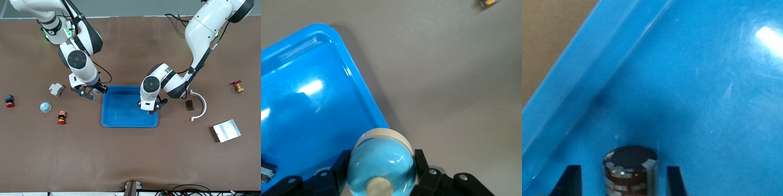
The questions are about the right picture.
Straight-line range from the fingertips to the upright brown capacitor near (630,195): 0.8 in.
